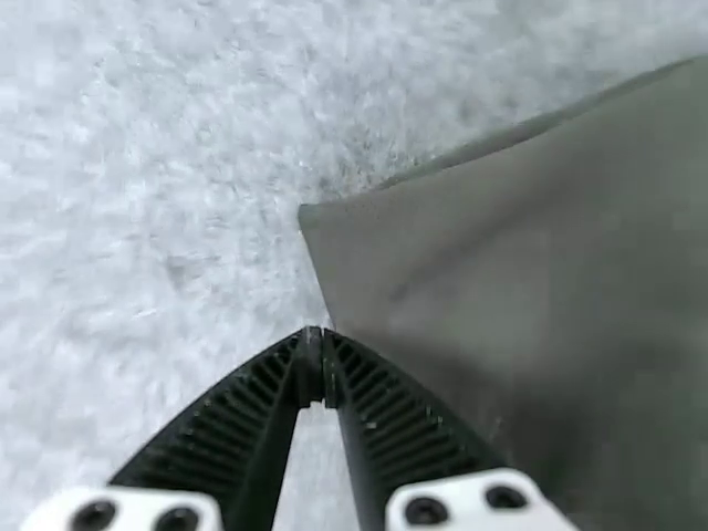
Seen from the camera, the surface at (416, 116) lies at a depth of 136 millimetres.
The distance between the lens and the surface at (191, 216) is 139 millimetres.
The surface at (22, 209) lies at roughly 140 millimetres from the camera.
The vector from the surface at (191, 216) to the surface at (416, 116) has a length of 67 millimetres.
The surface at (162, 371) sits 145 millimetres from the camera.
